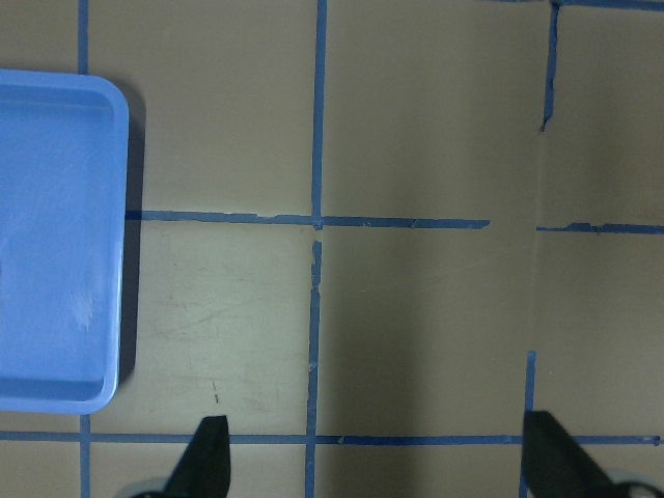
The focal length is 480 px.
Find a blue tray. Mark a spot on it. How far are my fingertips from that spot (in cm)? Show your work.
Where the fingertips would meet: at (372, 423), depth ≈ 16.0 cm
Blue tray: at (63, 121), depth ≈ 48.3 cm
Ahead = object depth - fingertip depth = 48.3 - 16.0 = 32.3 cm
Right of the fingertips ≈ -28.7 cm
Down from the fingertips ≈ -18.6 cm
Straight-line distance = √(ahead² + right² + down²) = √(32.3² + (-28.7)² + (-18.6)²) = 47.0 cm
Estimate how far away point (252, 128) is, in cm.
49.6
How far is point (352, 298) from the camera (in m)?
0.514
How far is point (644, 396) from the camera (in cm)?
54.0
